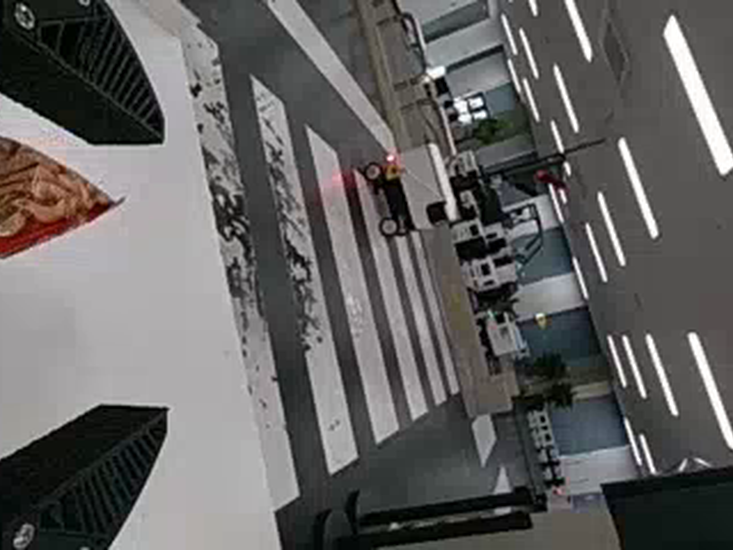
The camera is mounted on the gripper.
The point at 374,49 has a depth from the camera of 282.6 in.
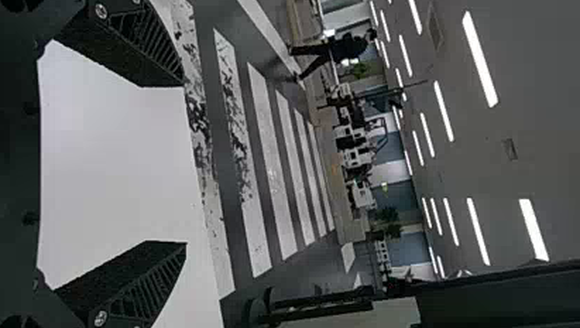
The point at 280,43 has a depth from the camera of 216.1 in.
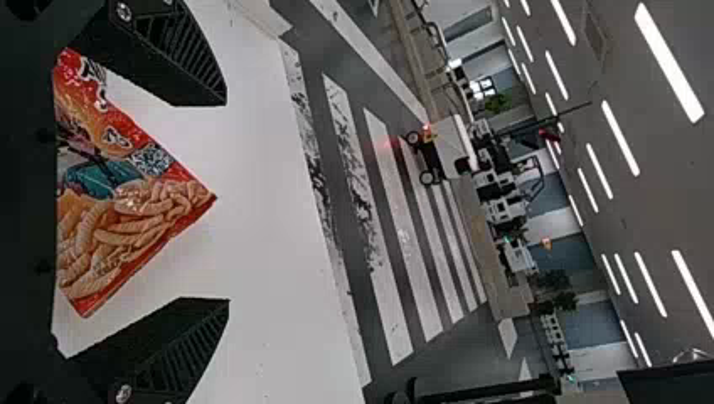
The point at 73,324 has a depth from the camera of 11.3 in.
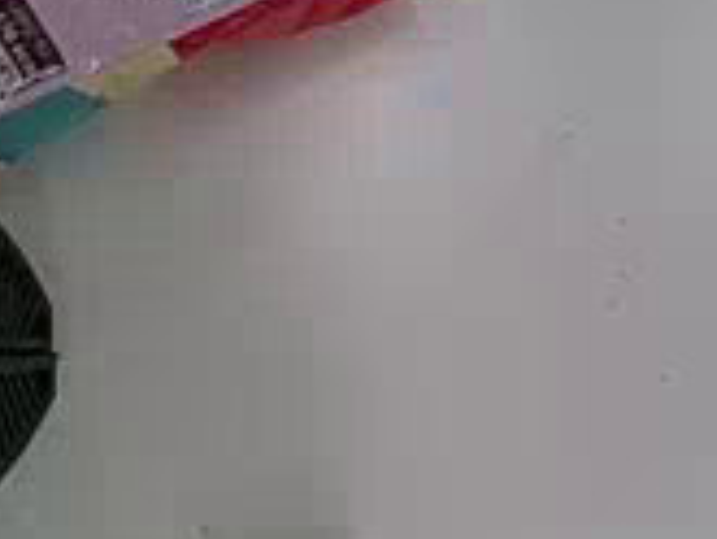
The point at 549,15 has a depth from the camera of 14.0 in.
